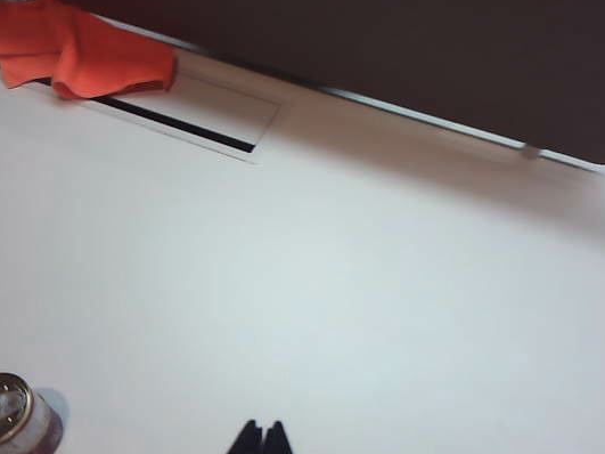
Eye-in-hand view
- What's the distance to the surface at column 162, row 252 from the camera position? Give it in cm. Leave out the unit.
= 53.9
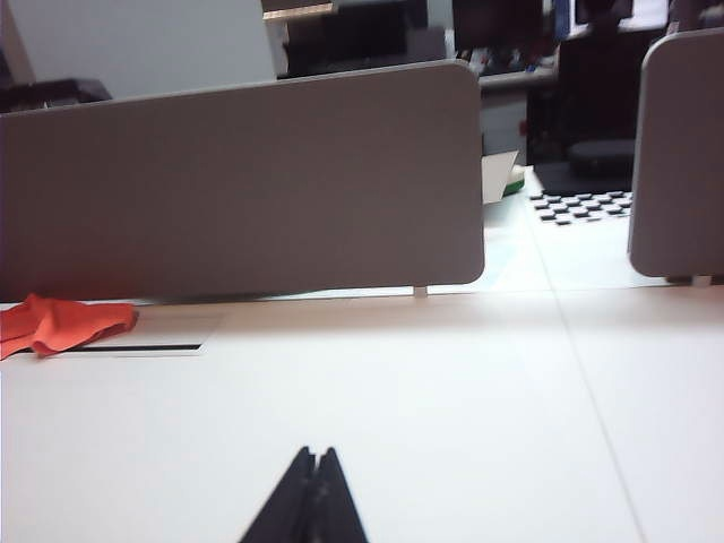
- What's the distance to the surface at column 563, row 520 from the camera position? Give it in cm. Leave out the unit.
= 43.1
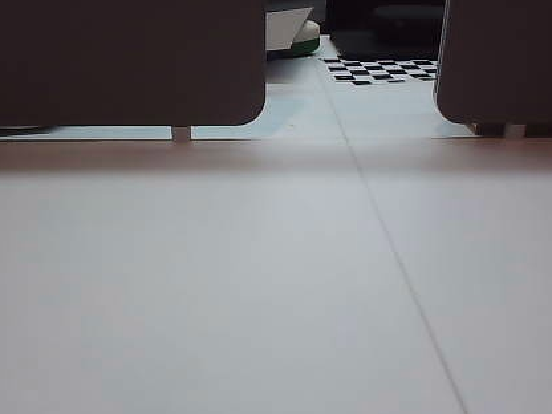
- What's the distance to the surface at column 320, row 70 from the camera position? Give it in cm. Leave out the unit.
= 107.0
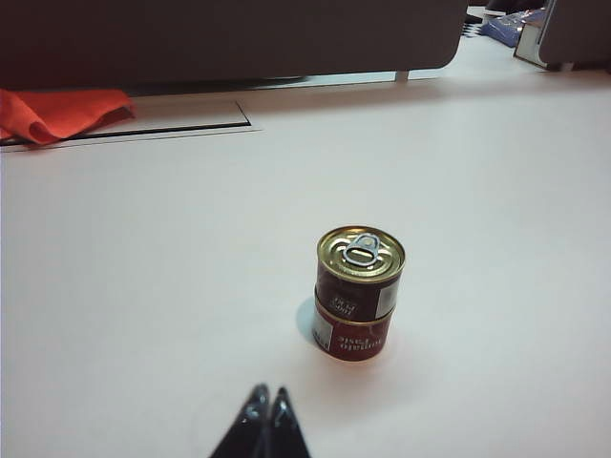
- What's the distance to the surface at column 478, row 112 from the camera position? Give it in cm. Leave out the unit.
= 68.5
